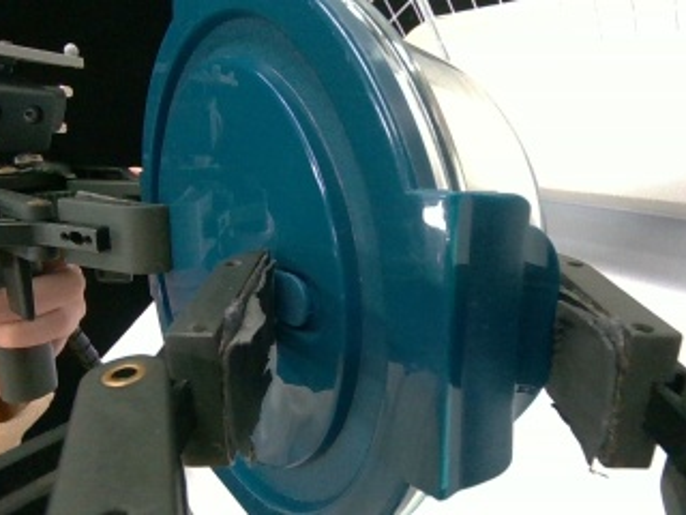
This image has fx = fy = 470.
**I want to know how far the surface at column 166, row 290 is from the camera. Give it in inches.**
The camera is 7.0 in from the surface at column 166, row 290.

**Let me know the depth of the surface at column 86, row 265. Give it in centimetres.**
The depth is 16.5 cm.

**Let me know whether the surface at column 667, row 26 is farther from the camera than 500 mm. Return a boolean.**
False

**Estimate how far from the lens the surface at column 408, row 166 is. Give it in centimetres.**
6.6 cm, roughly.

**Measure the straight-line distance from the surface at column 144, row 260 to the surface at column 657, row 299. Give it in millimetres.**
The distance is about 237 mm.

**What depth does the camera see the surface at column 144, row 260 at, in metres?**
It's 0.161 m away.

